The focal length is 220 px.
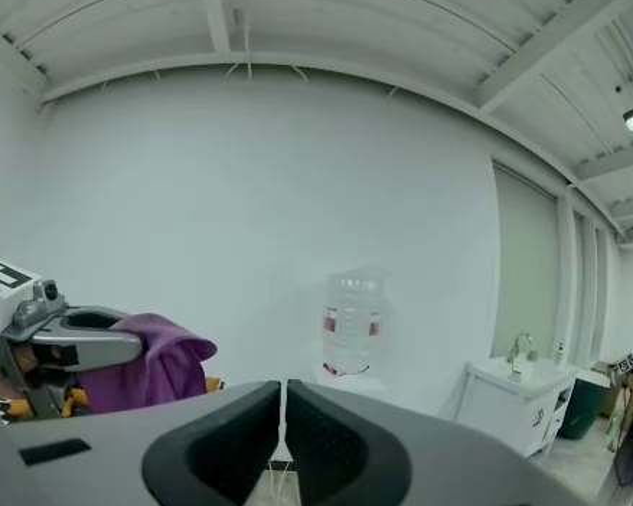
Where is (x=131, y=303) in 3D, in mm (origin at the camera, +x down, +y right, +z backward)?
(290, -1131, -1045)

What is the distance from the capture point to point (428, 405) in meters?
1.29

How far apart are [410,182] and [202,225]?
1416 millimetres

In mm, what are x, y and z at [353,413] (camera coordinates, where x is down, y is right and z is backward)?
(59, 15, -69)

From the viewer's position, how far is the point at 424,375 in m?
1.32

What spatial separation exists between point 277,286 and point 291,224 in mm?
381

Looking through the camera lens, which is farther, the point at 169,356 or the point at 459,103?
the point at 459,103

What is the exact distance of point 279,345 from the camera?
1.18m

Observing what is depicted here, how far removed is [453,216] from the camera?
153.1cm

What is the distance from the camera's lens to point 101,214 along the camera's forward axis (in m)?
1.08

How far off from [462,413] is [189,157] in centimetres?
270.8

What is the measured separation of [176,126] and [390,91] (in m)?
1.65

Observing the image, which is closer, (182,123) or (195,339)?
(195,339)

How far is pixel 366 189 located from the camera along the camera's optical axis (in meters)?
1.42

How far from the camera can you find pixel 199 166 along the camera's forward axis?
49.53 inches

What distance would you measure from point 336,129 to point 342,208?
59.6 cm

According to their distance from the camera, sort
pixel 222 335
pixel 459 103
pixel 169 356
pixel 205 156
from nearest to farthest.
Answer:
pixel 169 356
pixel 222 335
pixel 205 156
pixel 459 103

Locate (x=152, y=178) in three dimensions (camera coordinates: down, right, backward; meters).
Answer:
(-0.525, -1.067, -1.189)

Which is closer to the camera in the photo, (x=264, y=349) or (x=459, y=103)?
(x=264, y=349)

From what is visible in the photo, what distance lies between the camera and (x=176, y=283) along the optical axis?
1126 millimetres

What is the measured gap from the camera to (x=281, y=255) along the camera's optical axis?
126.4 cm

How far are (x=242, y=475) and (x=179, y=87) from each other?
215.2cm

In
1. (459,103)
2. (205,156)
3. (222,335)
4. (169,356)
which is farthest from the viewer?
(459,103)
